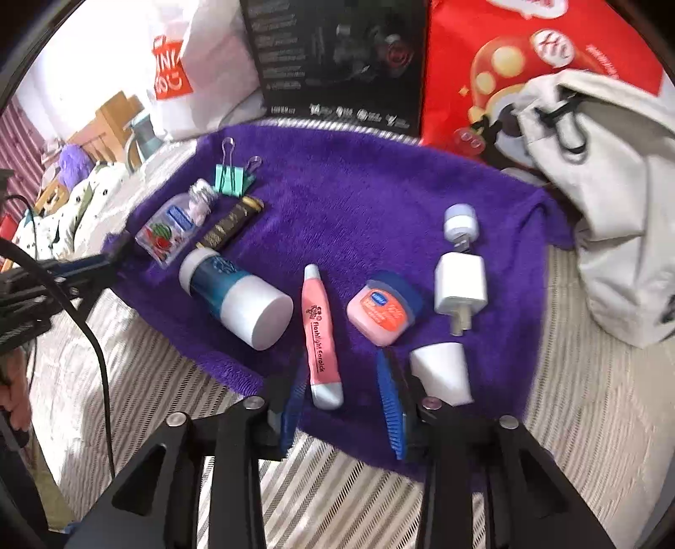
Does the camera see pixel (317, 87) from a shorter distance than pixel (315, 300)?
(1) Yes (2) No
2
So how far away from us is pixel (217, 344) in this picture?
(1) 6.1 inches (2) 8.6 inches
1
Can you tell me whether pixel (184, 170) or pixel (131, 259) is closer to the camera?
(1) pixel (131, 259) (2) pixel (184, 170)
1
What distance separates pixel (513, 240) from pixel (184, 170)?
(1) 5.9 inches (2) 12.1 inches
2
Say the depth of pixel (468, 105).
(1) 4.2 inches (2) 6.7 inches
2
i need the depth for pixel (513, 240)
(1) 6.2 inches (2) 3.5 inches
1
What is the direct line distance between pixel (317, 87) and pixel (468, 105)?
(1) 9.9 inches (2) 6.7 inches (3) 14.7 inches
2
